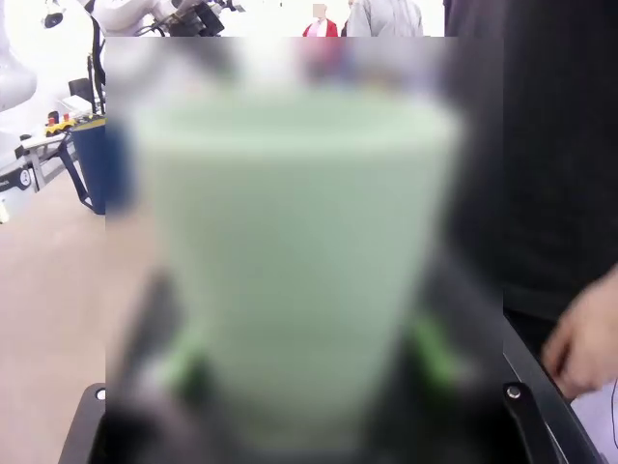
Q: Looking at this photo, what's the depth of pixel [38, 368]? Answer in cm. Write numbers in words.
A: nineteen centimetres
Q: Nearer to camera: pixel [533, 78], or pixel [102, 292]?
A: pixel [533, 78]
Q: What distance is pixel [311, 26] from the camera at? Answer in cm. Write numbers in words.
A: three hundred eleven centimetres
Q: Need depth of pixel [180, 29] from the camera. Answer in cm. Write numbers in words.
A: fifty-one centimetres
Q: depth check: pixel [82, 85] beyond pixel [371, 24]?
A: yes
